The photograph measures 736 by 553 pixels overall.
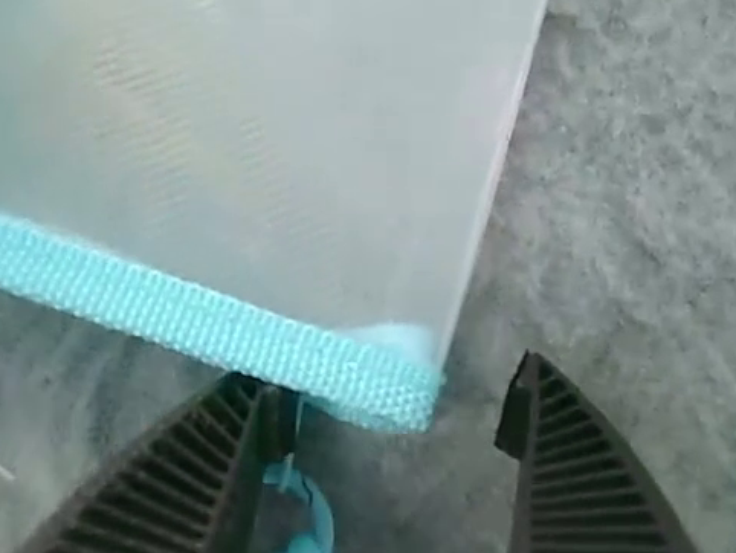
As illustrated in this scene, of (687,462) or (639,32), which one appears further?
(639,32)

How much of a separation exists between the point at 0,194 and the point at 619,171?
0.131 metres

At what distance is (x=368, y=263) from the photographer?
0.463ft

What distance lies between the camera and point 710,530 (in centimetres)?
14.9

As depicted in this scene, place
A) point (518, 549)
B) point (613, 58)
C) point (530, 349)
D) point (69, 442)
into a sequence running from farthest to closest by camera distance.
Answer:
point (613, 58)
point (530, 349)
point (69, 442)
point (518, 549)

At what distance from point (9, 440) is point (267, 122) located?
0.251 ft

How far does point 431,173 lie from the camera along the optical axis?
14.9cm

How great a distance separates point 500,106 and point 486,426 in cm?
7.1

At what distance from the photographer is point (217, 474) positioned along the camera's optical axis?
0.096m

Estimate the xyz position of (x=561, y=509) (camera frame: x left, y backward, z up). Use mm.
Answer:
(-25, -93, -30)

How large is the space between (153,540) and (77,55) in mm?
96

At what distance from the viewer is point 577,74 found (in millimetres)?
165

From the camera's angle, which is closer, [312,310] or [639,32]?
[312,310]

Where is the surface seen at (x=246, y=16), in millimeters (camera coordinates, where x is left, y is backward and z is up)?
(26, -146, 56)

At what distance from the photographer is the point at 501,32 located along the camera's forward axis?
0.529ft

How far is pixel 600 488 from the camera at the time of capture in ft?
0.316

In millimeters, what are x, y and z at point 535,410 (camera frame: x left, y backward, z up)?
(-26, -113, -21)

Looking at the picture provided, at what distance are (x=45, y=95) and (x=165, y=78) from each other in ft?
0.076

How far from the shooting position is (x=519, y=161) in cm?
15.6

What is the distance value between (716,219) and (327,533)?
0.113m

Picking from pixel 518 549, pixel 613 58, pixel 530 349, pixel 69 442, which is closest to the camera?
pixel 518 549

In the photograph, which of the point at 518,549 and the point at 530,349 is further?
the point at 530,349

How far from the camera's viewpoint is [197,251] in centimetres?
13.3
